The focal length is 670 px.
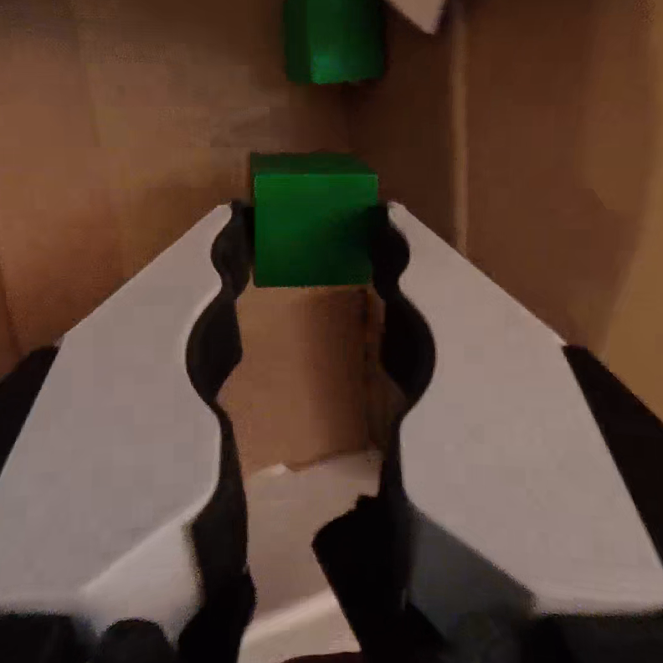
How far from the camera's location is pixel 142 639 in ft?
0.199

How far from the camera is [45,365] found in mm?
89

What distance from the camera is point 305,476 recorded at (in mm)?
217

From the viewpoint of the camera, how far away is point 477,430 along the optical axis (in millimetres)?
82

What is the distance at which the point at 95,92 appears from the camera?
0.520ft

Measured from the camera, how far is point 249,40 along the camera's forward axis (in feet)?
0.555

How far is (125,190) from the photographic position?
0.169m

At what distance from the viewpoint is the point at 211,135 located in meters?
0.173
